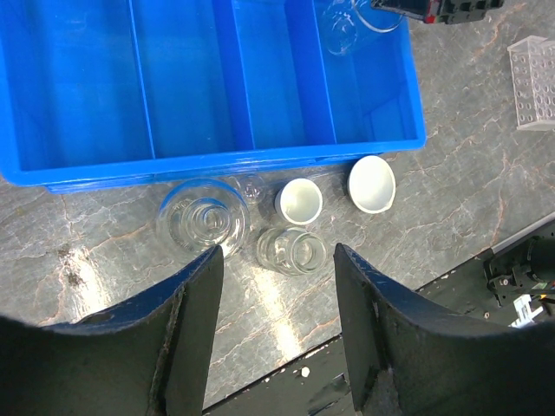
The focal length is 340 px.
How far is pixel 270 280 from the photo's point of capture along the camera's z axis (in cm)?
35.5

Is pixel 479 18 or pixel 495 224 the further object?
pixel 495 224

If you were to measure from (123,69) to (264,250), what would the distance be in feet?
0.72

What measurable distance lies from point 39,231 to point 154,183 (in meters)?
0.10

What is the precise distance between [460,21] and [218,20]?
0.727 ft

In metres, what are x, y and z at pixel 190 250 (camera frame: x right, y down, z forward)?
(-0.075, 0.034, 0.276)

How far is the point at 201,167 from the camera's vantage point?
0.25 metres

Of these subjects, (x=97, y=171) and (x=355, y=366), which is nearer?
(x=355, y=366)

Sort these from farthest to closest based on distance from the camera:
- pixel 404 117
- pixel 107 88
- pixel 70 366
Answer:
1. pixel 404 117
2. pixel 107 88
3. pixel 70 366

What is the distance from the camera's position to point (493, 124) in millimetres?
503

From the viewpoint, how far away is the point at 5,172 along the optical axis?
207 millimetres

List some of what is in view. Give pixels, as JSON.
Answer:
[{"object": "small clear beaker", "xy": [291, 251]}, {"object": "clear flask", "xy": [202, 224]}, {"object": "clear plastic tube rack", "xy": [533, 81]}]

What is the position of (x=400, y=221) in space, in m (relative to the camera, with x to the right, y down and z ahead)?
(0.147, 0.015, 0.424)

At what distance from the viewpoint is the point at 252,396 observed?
1.108ft

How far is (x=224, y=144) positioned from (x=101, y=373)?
303 millimetres

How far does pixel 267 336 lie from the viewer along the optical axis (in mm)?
349

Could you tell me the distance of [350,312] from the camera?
0.368 ft

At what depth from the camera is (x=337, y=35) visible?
1.224 ft
